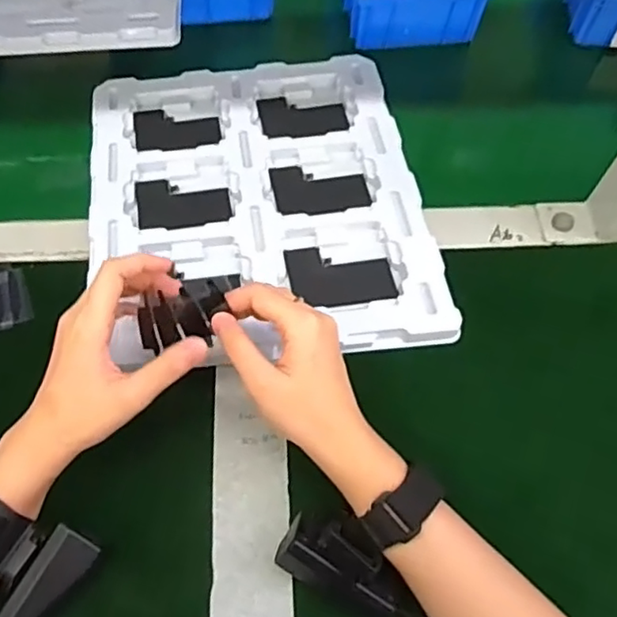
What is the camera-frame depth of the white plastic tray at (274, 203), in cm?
52.0
